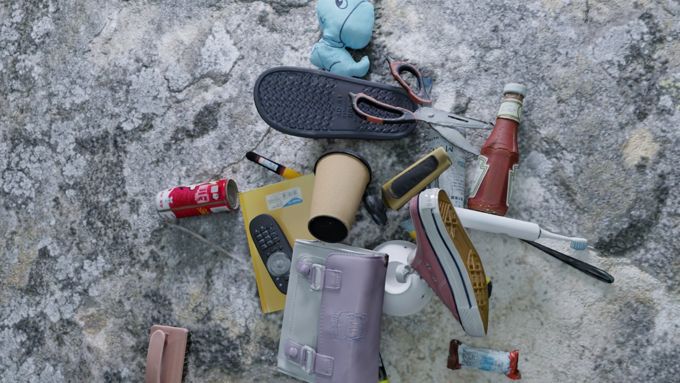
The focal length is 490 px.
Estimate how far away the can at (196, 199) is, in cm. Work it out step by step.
Edges: (155, 206), (238, 192)
Actual span across the line of sight ≈ 14.4 cm
Span in pixels = √((238 − 155)² + (206 − 192)²) = 84 px
Depth = focal length × actual span / span in pixels = 490 × 14.4 / 84 = 84.0 cm
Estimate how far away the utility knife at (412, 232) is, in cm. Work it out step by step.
Edges: (401, 221), (491, 290)
Actual span across the line of sight ≈ 17.5 cm
Span in pixels = √((491 − 401)² + (290 − 221)²) = 113 px
Depth = focal length × actual span / span in pixels = 490 × 17.5 / 113 = 75.9 cm
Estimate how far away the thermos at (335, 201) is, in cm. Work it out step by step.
Edges: (345, 150), (334, 242)
Actual span across the line of sight ≈ 14.1 cm
Span in pixels = √((345 − 334)² + (242 − 150)²) = 93 px
Depth = focal length × actual span / span in pixels = 490 × 14.1 / 93 = 74.3 cm
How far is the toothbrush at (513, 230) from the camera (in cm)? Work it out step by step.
Edges: (457, 216), (586, 243)
Actual span across the line of sight ≈ 19.2 cm
Span in pixels = √((586 − 457)² + (243 − 216)²) = 132 px
Depth = focal length × actual span / span in pixels = 490 × 19.2 / 132 = 71.3 cm
